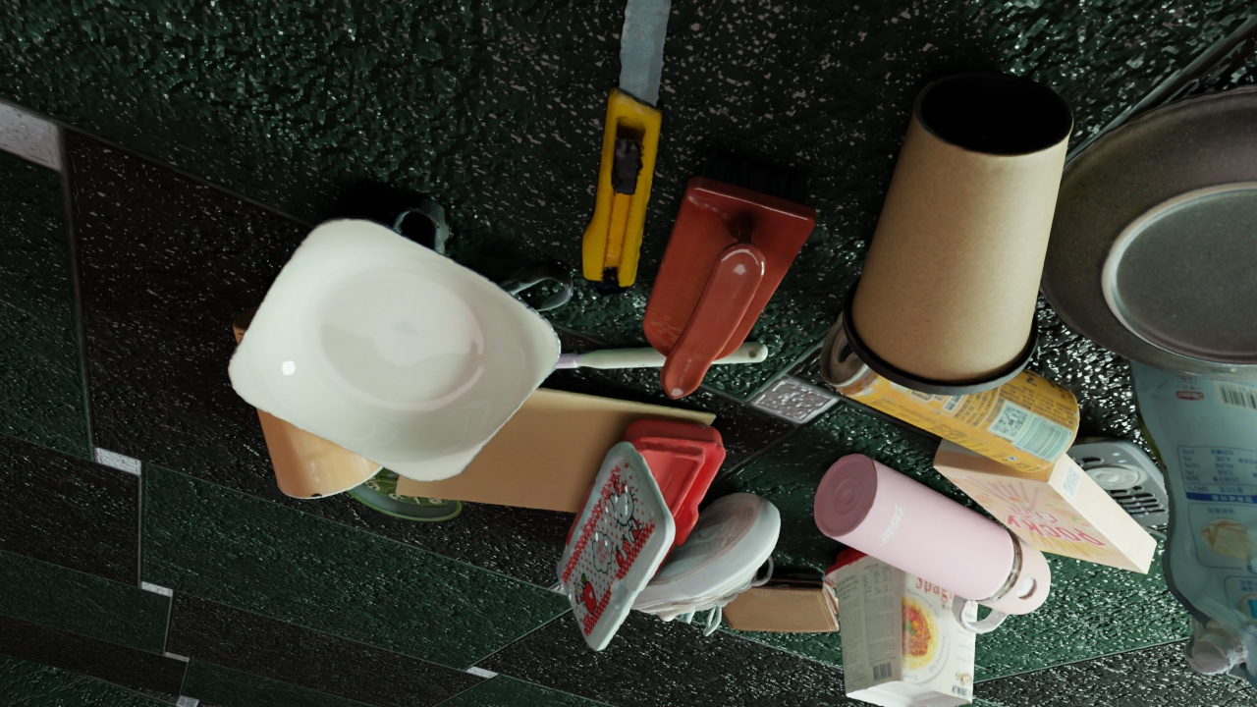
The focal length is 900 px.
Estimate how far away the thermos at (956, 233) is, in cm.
41.2
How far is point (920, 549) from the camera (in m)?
0.654
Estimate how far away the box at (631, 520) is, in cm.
67.4
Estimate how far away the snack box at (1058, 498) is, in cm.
62.7
